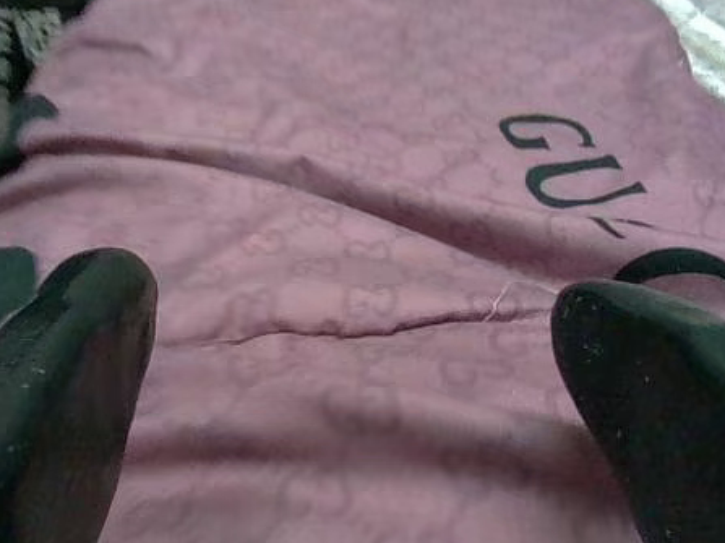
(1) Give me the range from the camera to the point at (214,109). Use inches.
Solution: 14 in
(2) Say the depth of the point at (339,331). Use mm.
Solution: 175 mm
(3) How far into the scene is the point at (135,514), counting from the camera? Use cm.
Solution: 14 cm
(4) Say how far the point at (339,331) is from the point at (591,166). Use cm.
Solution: 17 cm
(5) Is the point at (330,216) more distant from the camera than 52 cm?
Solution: No
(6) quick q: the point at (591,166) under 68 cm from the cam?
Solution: Yes
